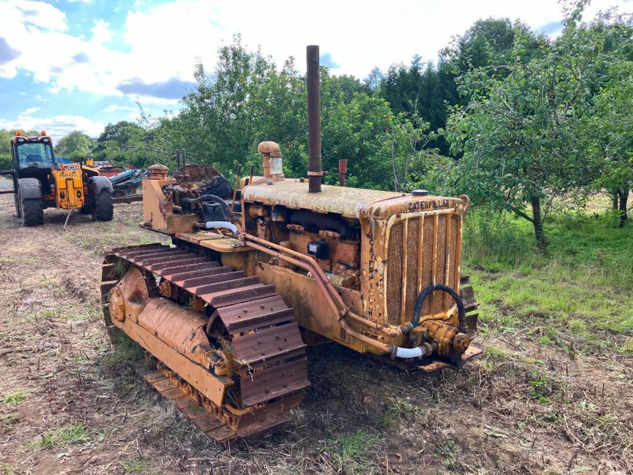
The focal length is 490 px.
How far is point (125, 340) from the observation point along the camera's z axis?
18.2ft

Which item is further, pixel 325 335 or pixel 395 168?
pixel 395 168

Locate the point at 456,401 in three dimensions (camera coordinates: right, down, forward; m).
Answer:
(1.21, 1.41, 4.23)

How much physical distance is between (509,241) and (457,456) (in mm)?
6431

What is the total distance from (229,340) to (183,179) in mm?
2664

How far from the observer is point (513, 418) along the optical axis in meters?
3.97

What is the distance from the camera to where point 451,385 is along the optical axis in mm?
4465

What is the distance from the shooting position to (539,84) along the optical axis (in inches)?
345

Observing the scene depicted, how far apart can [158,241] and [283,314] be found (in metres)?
8.80

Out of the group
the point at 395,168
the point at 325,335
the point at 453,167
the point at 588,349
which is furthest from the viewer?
the point at 395,168

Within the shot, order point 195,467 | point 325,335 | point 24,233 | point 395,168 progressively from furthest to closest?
point 24,233
point 395,168
point 325,335
point 195,467

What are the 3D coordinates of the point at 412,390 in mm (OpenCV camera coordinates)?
(865, 1377, 4438)

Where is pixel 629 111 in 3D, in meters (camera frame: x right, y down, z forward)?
(5.13, -2.06, 8.05)

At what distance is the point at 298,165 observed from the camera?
39.4 ft

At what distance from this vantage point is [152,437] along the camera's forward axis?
3.81 m

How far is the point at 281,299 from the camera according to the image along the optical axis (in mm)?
3984

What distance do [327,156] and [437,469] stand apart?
913 centimetres

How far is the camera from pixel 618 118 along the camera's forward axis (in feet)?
26.5

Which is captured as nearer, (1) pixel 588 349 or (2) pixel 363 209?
(2) pixel 363 209

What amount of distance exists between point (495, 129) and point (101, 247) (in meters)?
8.54

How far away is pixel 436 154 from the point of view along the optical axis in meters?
15.1

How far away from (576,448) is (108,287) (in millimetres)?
4992
